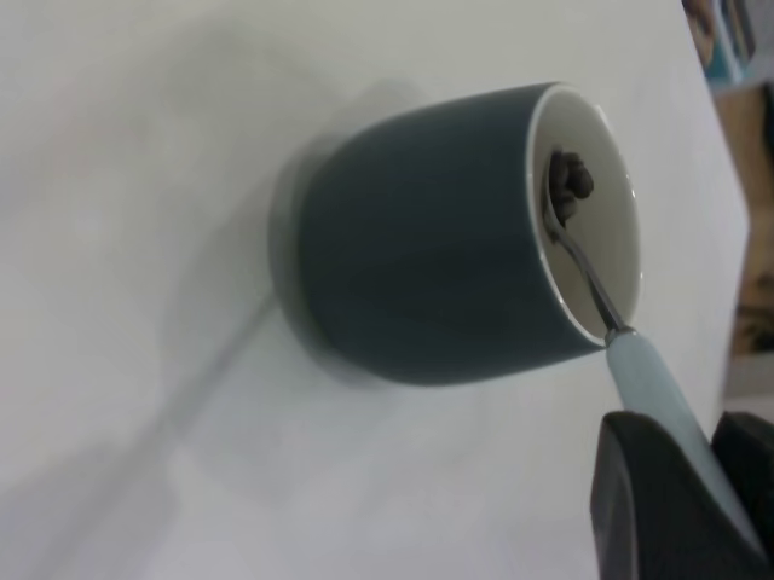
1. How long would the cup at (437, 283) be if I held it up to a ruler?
128 millimetres.
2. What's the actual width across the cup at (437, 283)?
89 millimetres.
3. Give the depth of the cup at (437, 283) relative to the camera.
219 millimetres.
